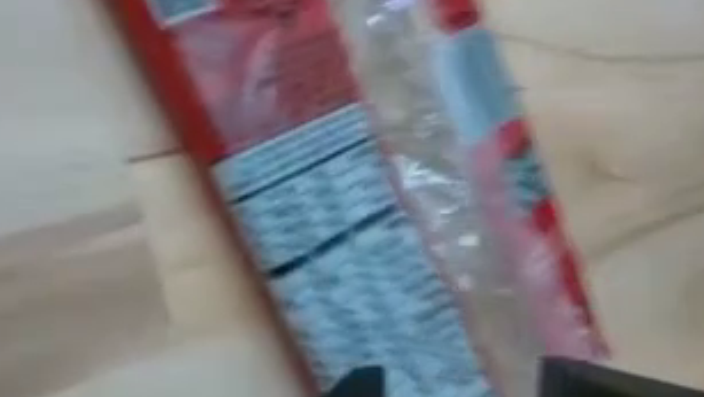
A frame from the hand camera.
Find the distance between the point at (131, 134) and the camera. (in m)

0.155 m from the camera.

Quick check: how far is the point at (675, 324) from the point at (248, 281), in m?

It's about 0.213 m.

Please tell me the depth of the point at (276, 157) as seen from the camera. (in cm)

The point at (276, 157) sits about 16.9 cm away.

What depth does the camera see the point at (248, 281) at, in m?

Its depth is about 0.166 m.

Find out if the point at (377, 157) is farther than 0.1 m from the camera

Yes.

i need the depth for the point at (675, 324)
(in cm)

Looks like 30.2 cm.

